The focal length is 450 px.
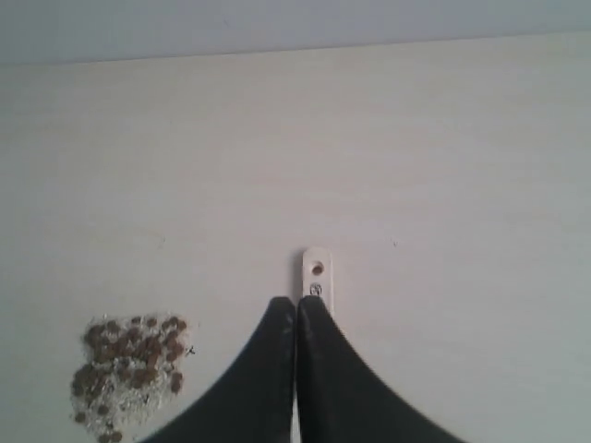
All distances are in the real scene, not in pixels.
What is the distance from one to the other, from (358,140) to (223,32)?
0.238 metres

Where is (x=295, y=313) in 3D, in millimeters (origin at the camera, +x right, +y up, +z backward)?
(0, -25, -105)

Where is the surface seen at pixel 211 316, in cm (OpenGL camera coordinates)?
(-7.1, -9.6, -39.2)

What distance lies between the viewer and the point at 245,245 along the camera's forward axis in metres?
0.425

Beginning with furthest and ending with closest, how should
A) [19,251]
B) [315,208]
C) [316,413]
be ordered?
[19,251] → [315,208] → [316,413]

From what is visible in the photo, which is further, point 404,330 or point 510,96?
point 510,96

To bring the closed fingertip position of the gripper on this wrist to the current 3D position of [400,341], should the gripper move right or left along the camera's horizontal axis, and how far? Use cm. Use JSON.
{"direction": "right", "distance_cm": 8.0}

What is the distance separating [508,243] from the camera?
1.196ft

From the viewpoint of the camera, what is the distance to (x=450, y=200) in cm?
39.9

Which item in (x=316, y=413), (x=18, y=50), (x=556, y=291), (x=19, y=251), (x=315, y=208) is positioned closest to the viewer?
(x=316, y=413)

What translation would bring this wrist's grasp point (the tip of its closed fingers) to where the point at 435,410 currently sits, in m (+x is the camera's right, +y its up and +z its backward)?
(0.096, -0.107, -0.190)

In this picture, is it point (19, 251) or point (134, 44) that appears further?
point (134, 44)

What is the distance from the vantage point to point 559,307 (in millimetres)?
329

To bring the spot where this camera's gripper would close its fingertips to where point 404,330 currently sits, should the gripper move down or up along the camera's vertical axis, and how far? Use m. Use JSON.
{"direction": "down", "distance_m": 0.064}

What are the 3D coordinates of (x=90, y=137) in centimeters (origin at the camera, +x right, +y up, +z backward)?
(-25.3, 8.4, -57.2)

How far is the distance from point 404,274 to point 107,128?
410mm

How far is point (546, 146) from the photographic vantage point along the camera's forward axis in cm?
40.7

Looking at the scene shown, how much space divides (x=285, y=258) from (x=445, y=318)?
0.463ft

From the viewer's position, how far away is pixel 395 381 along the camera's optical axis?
32.6cm

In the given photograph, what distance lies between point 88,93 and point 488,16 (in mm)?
507

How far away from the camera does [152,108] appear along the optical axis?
576 millimetres

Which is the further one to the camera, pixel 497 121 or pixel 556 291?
pixel 497 121

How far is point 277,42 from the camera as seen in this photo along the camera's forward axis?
566 mm

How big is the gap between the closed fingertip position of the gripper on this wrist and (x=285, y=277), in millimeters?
277

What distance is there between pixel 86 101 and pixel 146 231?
259 mm

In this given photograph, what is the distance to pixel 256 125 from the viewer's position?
0.514m

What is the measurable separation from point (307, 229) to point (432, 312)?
0.131 metres
